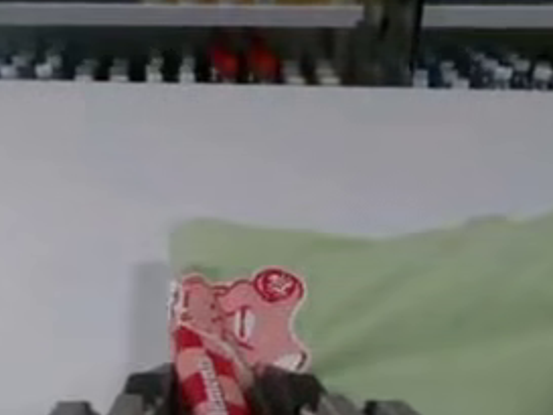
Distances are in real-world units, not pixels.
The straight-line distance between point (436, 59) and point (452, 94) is 105 cm.
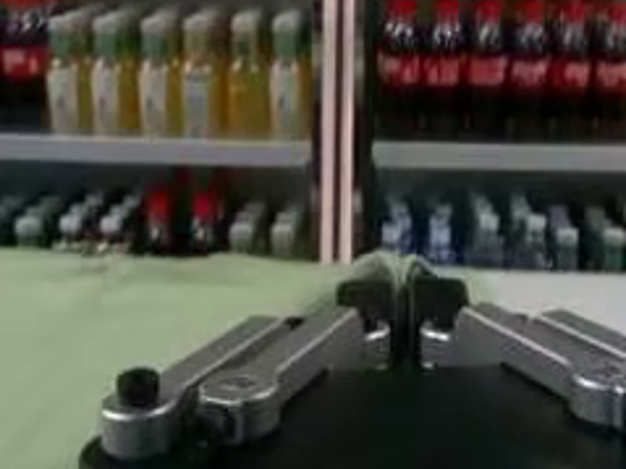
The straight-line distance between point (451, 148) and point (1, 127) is 74 cm.
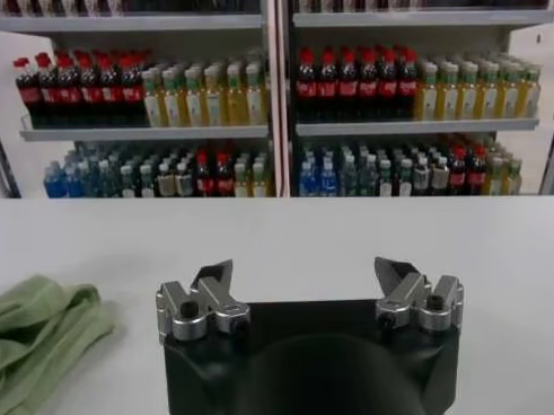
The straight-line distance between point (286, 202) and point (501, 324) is 32 cm.
